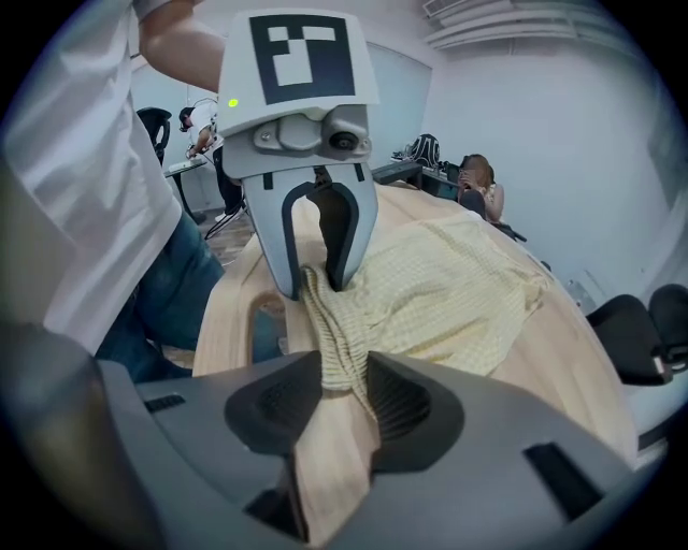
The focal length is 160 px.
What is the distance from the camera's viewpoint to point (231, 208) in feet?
4.910

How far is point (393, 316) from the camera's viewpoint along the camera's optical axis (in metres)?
0.135

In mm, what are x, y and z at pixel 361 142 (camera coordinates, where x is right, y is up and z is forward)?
(11, 78, 82)

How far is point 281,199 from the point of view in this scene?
99 mm

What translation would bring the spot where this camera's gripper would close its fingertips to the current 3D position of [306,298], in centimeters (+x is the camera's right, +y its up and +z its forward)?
(-2.4, 3.1, 2.6)

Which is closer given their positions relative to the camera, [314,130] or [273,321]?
[314,130]

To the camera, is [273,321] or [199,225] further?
[199,225]

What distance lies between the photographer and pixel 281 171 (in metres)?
0.092

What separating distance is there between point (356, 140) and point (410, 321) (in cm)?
14.2

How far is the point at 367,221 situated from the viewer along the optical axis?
132 millimetres

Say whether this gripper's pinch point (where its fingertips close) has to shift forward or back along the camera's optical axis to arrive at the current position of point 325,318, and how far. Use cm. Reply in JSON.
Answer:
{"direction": "forward", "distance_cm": 2.4}

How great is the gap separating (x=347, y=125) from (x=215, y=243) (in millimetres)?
1771

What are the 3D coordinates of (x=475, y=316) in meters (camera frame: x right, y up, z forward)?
(0.140, -0.047, 0.141)

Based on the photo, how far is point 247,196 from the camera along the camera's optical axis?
0.297ft

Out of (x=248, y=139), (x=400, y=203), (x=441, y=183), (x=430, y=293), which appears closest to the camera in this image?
(x=248, y=139)

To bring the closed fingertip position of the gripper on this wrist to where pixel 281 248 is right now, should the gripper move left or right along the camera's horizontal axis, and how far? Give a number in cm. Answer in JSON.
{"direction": "left", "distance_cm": 3.8}

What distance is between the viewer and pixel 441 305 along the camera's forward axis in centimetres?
14.9

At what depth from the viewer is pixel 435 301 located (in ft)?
0.499

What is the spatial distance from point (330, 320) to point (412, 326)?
71 millimetres

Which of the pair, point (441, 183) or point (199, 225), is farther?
point (199, 225)

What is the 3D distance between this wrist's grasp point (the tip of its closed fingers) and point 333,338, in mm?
19

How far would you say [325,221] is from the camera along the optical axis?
5.90 inches

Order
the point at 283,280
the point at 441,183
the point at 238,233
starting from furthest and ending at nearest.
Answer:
the point at 238,233
the point at 441,183
the point at 283,280

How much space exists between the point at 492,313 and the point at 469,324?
0.046 meters

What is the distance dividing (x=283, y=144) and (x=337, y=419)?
0.171m

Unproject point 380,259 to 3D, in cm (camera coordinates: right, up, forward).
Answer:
(4.1, 1.4, 17.9)

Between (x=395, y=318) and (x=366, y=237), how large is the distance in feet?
0.245
